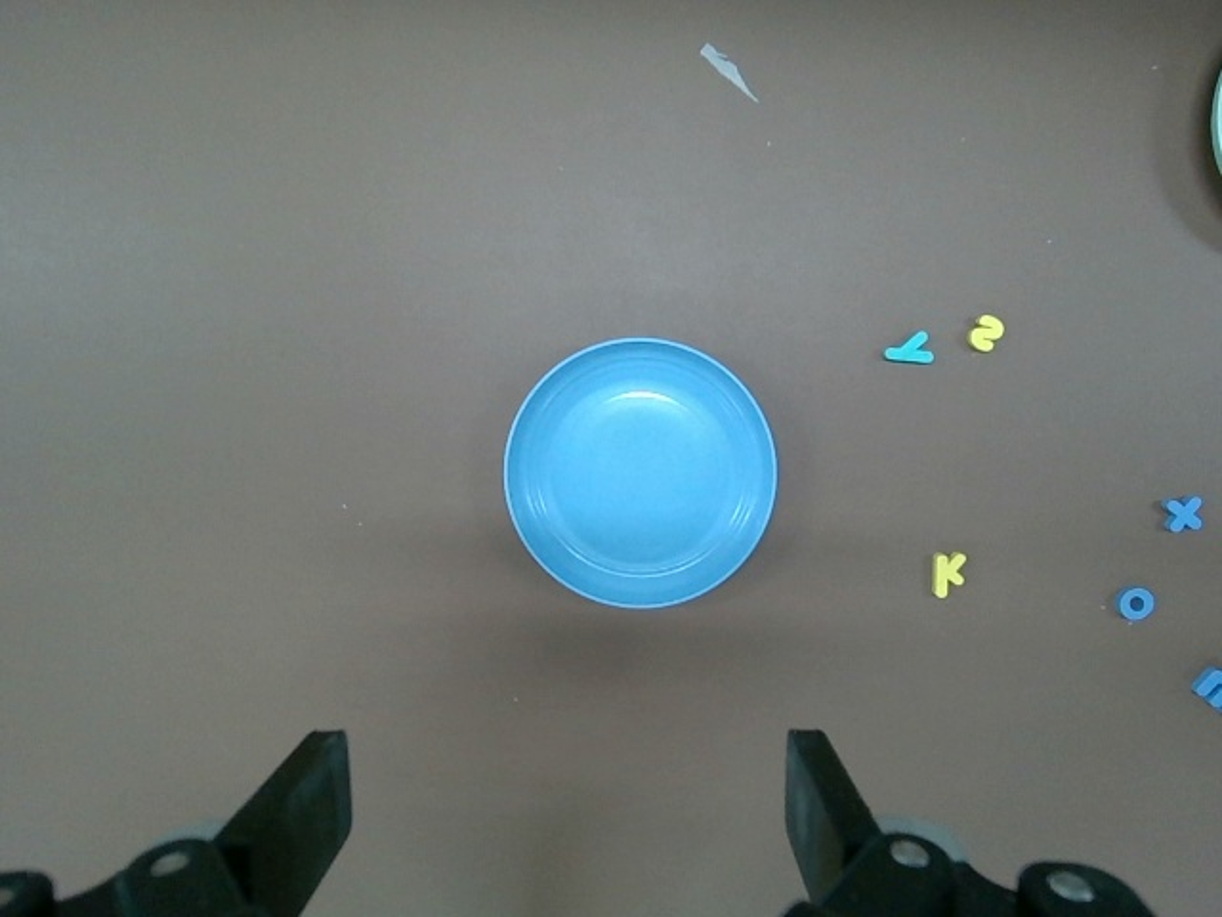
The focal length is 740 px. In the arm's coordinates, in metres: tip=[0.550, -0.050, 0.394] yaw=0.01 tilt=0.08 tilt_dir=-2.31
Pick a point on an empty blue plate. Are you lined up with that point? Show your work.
Empty blue plate: at (642, 472)
Going straight down, the gripper lands at: (633, 471)
Error right in the image ~ 0.006 m
Error up in the image ~ -0.001 m
Image right, in the arm's axes = (cos(yaw), sin(yaw)) = (cos(0.01), sin(0.01)) = (1.000, 0.010)
Image up, in the arm's axes = (-sin(yaw), cos(yaw)) = (-0.010, 1.000)
Move = error right * image right + error up * image up = 0.006 * (1.000, 0.010) + (-0.001) * (-0.010, 1.000) = (0.006, -0.001) m
Goal = tip + move = (0.550, -0.050) + (0.006, -0.001) = (0.556, -0.051) m
Length of the move = sqrt(0.006**2 + (-0.001)**2) = 0.006 m
Lined up (within 0.02 m)? 0.006 < 0.02, so yes
